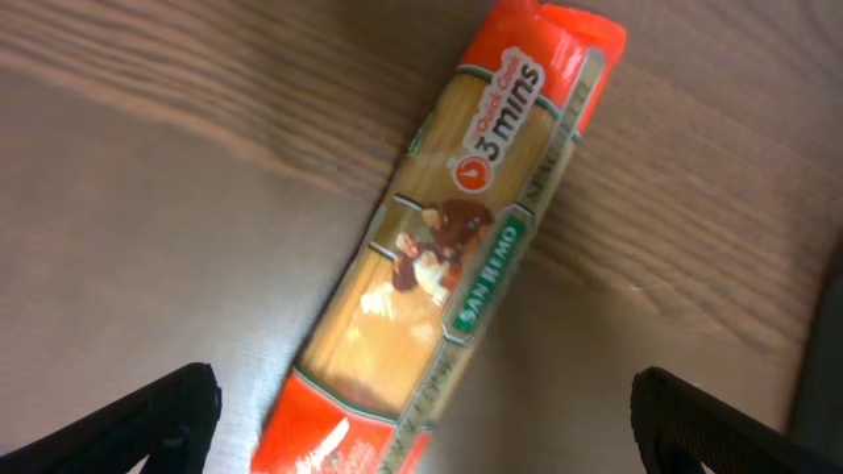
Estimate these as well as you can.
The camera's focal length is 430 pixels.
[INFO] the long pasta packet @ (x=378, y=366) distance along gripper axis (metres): 0.099
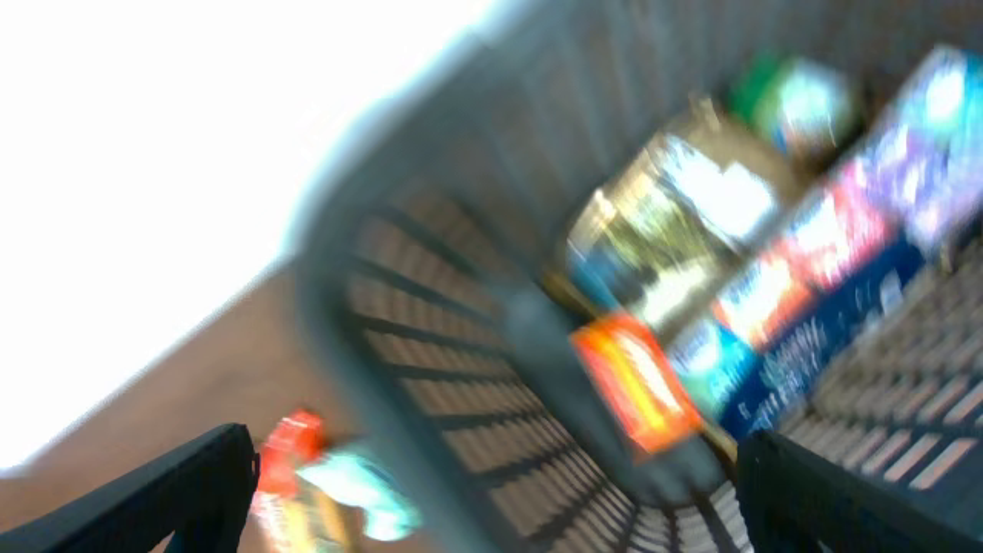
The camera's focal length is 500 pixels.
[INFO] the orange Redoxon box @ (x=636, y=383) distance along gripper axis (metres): 0.148
